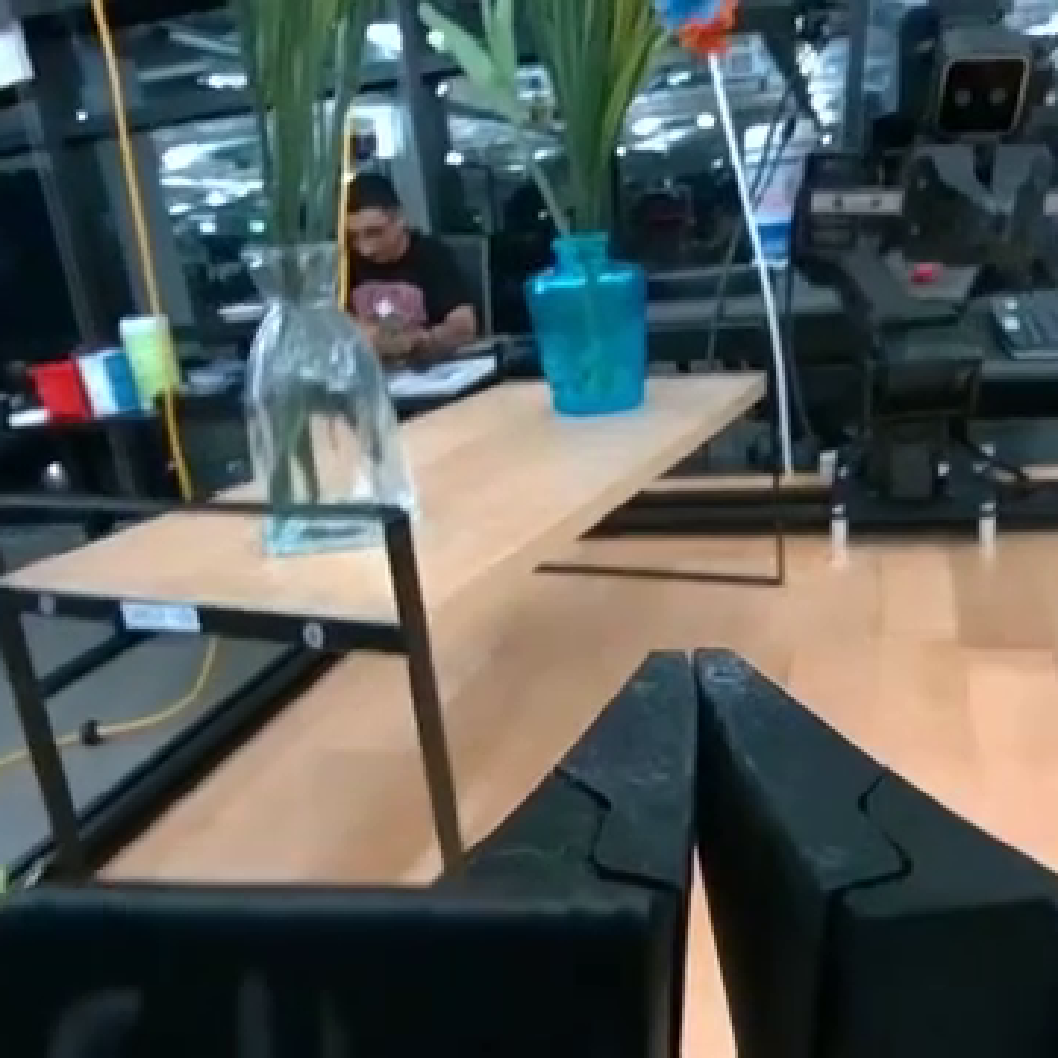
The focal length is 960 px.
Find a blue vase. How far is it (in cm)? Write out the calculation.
Position in the image: (589, 292)
Edges: (536, 326), (645, 326)
Size in the image = 645 - 536 = 109 px
Real size ~ 6.3 cm
Distance = focal length * real size / size in the image = 960 * 6.3 / 109 = 55.5 cm
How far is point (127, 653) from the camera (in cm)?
295.0
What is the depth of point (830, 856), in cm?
6.3
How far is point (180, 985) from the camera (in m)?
0.036
